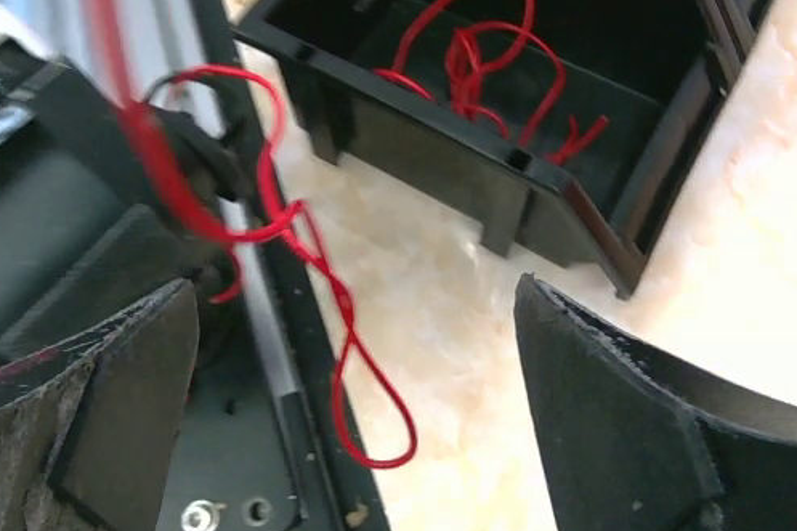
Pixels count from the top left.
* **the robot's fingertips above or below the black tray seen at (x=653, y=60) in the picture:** below
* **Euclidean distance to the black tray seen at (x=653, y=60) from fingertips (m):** 0.204
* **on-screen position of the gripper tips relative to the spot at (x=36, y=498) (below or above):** above
